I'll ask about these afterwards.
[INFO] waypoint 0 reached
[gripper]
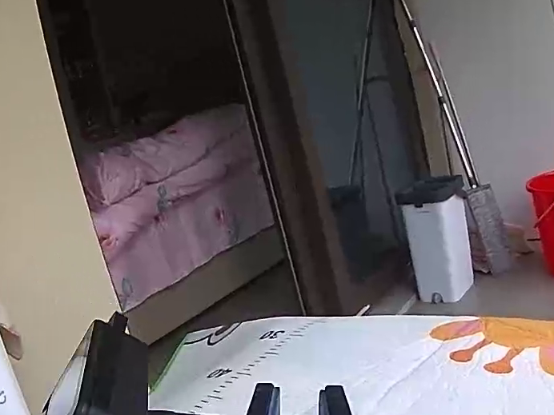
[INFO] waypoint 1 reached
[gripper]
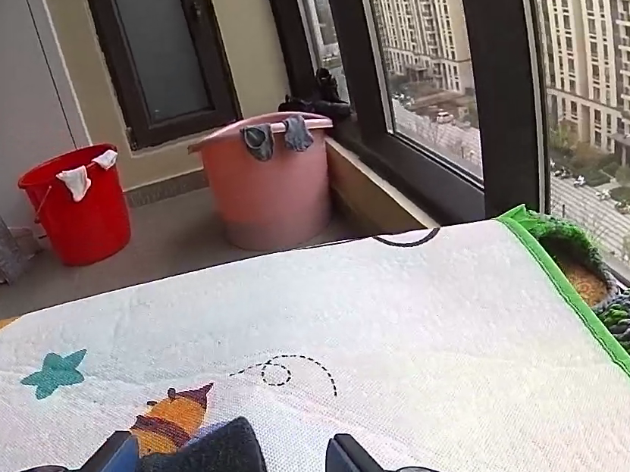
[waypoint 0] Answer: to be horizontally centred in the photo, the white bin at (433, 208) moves left.
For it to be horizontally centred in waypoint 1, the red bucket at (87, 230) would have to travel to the right.
